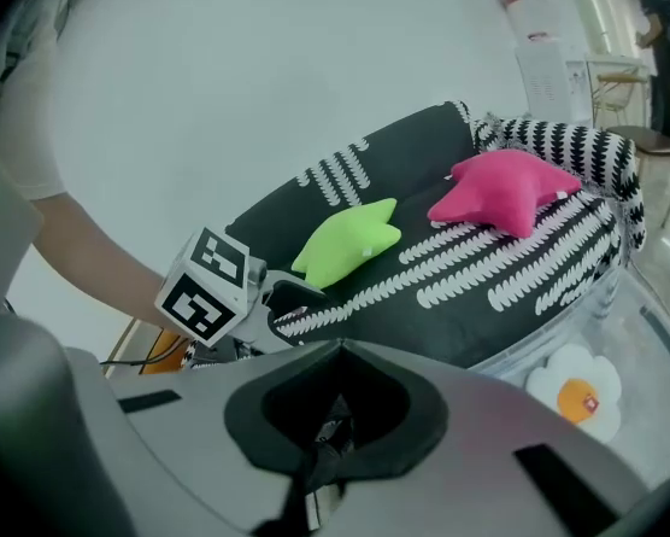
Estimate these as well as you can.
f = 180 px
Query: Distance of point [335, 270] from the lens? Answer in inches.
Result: 18.4 inches
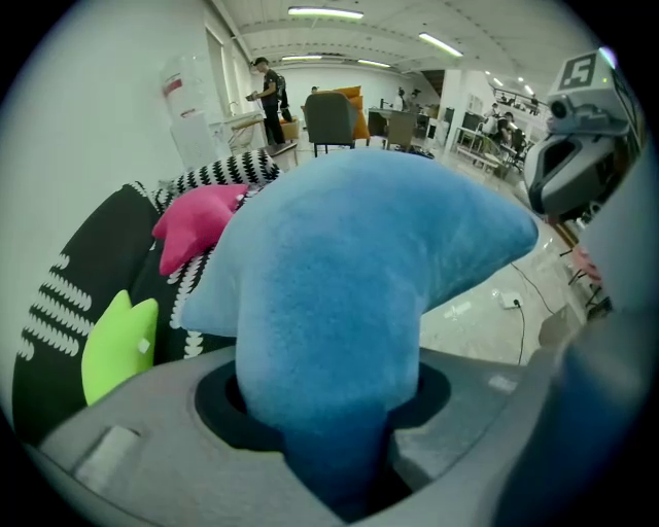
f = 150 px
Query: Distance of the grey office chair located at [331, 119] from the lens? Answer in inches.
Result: 40.6 inches
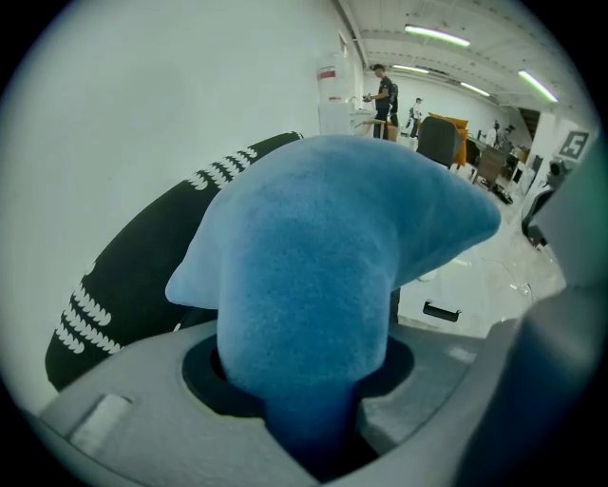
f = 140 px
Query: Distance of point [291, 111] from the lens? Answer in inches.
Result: 30.3 inches
